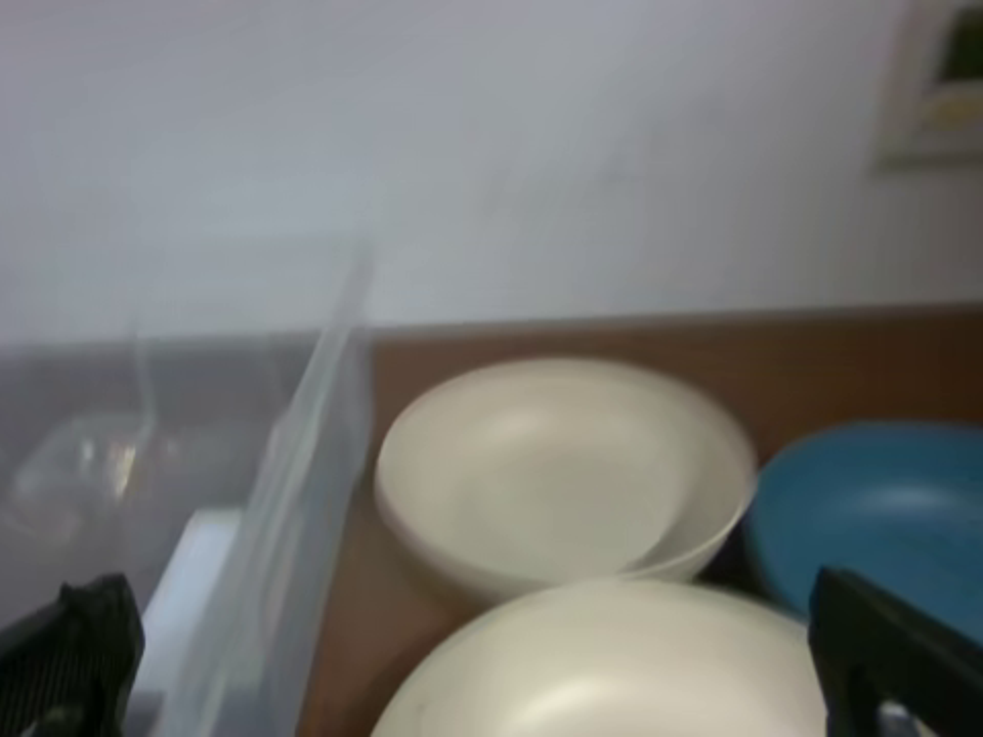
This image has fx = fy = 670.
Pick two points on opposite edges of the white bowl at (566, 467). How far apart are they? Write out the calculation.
True size: about 19.8 cm
Edges: (377, 494), (751, 455)
Apparent size = sqrt((751 - 377)^2 + (494 - 455)^2) = 376 px
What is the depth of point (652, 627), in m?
0.278
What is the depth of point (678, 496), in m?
0.386
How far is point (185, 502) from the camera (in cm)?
42.2
